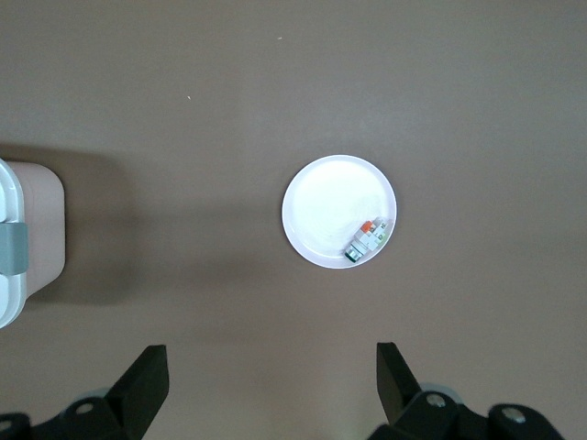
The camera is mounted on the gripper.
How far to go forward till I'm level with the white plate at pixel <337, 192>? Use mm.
Still 425 millimeters.

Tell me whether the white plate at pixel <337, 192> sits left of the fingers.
no

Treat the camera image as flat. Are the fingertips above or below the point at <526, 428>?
In the camera image, the fingertips are above the point at <526, 428>.

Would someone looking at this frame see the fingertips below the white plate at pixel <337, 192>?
Yes.

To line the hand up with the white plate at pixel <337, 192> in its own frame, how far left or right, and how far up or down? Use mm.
Go 82 millimeters right and 57 millimeters up.

